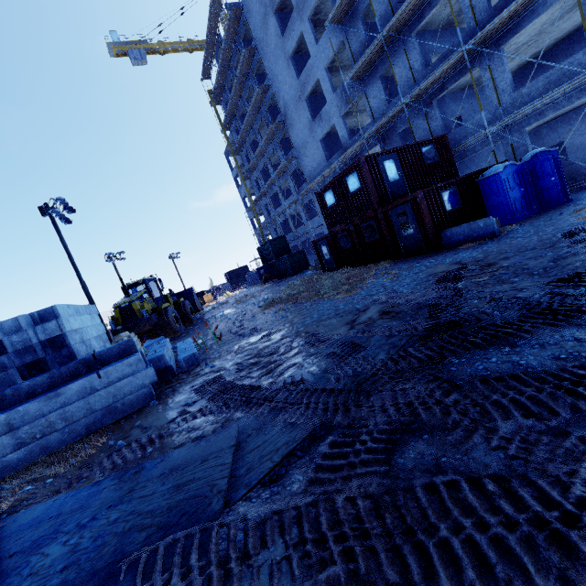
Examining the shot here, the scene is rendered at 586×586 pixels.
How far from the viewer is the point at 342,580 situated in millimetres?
1762

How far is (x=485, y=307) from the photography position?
5055mm

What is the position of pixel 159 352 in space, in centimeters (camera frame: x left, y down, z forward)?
(390, 176, 858)

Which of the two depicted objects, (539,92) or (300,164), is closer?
(539,92)

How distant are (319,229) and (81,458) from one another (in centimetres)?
3221

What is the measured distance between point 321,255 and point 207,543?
1891cm

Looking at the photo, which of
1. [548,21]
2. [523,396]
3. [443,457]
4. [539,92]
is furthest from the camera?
[548,21]

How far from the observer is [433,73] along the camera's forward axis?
51.1 feet

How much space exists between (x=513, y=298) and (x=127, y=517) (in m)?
6.23

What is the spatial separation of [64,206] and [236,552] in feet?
80.9

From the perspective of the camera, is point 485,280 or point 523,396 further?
point 485,280

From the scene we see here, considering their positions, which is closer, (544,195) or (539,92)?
(544,195)

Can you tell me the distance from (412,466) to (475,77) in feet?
78.0

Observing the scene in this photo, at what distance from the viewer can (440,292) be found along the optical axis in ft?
21.8

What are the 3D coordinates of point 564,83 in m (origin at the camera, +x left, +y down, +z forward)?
(-10.68, -8.23, 11.53)

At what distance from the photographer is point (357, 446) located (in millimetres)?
2852

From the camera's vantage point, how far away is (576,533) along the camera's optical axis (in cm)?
158

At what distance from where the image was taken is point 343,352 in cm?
529

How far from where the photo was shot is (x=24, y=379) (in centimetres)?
711

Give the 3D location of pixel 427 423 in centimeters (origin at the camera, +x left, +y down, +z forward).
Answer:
(-132, 129, 289)

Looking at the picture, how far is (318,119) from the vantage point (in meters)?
27.6

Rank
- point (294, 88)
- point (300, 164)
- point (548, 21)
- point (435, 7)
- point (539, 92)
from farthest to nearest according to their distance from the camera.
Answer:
point (300, 164) → point (294, 88) → point (435, 7) → point (548, 21) → point (539, 92)

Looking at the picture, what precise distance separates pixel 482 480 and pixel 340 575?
1148 millimetres
